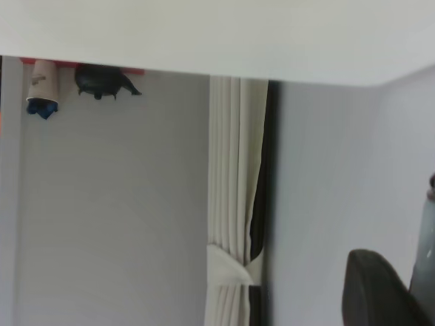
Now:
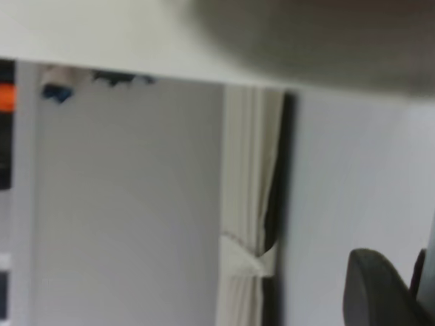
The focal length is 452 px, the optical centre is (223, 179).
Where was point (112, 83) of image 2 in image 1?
[97, 98]
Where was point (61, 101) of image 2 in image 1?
[46, 116]
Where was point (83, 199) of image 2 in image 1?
[68, 213]
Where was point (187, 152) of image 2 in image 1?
[173, 164]
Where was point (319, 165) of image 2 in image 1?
[302, 167]
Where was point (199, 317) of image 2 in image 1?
out of view
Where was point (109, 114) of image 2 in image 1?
[95, 128]
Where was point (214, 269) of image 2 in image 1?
[202, 281]
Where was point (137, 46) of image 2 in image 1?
[124, 32]
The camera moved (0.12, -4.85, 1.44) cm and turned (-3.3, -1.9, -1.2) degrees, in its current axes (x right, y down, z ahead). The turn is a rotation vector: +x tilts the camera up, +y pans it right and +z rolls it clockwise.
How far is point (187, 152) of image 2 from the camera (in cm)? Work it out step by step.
Same point in image 1: (173, 164)
Lens distortion: small
With the camera's turn undone = (173, 164) rotated by (3.3, 1.9, 1.2) degrees = (189, 137)
Disparity in y = 137 - 152 = -15 px
Pixels from centre = 137 - 179 = -42 px
Depth = (focal length * move down - pixels from centre * move ahead) / disparity = (452 * (-4.85) - (-42) * 1.44) / (-15) = (-2192.2 - (-60.48)) / (-15) = -2131.72 / (-15) = 142.1 cm
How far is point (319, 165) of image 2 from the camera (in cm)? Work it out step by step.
Same point in image 1: (302, 167)
Lens distortion: small
With the camera's turn undone = (302, 167) rotated by (3.3, 1.9, 1.2) degrees = (318, 143)
Disparity in y = 143 - 165 = -22 px
Pixels from centre = 143 - 179 = -36 px
Depth = (focal length * move down - pixels from centre * move ahead) / disparity = (452 * (-4.85) - (-36) * 1.44) / (-22) = (-2192.2 - (-51.84)) / (-22) = -2140.36 / (-22) = 97.3 cm
